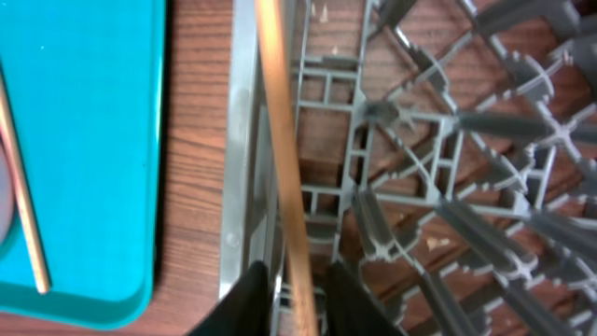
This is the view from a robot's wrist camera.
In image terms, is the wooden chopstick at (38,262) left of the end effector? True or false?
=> true
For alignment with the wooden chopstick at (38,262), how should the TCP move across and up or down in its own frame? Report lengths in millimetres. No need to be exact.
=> left: 208mm, down: 99mm
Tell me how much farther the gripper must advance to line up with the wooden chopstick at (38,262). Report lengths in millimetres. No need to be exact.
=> roughly 114mm
